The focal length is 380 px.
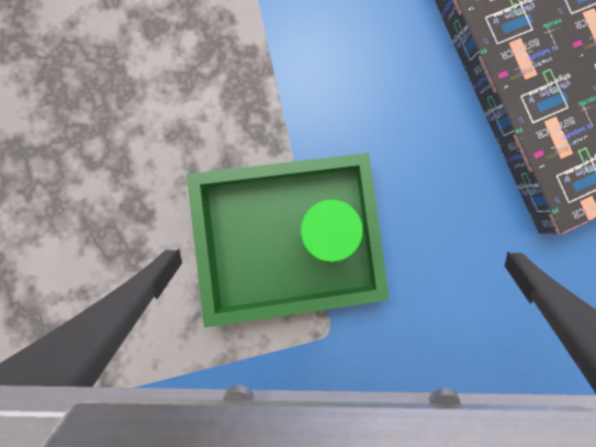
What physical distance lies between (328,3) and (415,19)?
0.195ft

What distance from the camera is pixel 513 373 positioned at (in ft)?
0.791

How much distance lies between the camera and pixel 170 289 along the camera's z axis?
9.70 inches

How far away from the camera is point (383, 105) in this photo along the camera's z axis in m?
0.245

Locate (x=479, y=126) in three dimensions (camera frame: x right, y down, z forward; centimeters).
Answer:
(12.2, -6.5, 24.3)

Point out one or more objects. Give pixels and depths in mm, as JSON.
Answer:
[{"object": "tray", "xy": [268, 243], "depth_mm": 242}, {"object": "cylinder", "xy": [332, 231], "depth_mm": 185}, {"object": "box", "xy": [595, 49], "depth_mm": 217}]

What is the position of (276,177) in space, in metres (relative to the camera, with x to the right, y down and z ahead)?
(-0.013, -0.028, 0.234)

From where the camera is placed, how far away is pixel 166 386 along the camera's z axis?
0.246 meters

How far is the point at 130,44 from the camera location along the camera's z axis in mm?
248

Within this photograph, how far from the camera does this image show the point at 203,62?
0.810 feet

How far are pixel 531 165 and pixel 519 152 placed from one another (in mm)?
11

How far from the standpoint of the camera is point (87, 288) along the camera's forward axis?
0.248m

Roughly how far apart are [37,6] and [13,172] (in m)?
0.106

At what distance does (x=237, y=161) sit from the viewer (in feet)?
0.807

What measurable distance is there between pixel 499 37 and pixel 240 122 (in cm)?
17.1
